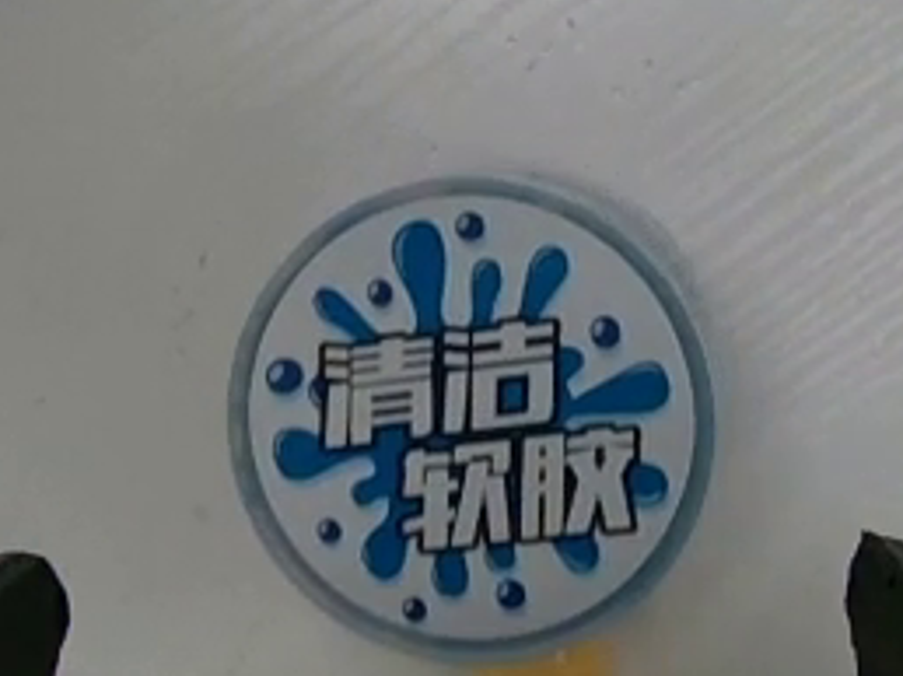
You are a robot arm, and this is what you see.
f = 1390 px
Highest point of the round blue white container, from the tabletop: 7.0 centimeters
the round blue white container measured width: 6.2 centimeters
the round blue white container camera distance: 17.7 centimeters
